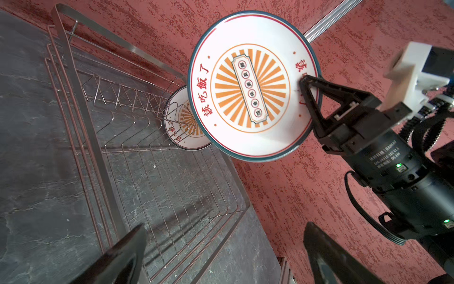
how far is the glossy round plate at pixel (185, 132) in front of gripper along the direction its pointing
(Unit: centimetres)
Approx. 33.8 cm.
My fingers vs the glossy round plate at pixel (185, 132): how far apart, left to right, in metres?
Left: 0.109 m.
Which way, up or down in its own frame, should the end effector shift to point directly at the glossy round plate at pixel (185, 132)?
Down.
